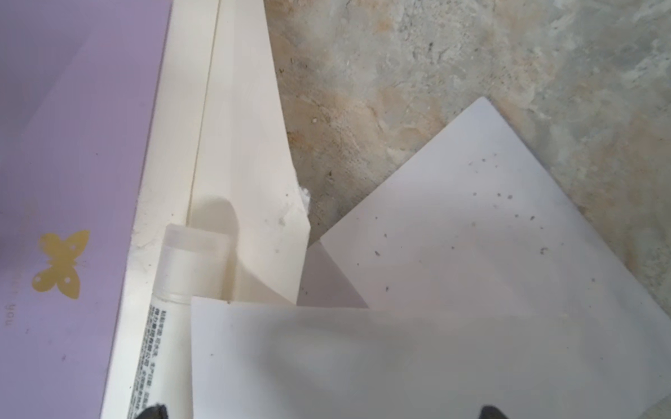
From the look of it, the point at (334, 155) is 161 mm from the camera.
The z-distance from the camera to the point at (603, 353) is 152 mm.
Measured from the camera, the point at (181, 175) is 159 mm away.
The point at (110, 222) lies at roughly 157 mm from the camera.
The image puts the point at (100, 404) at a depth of 155 mm.
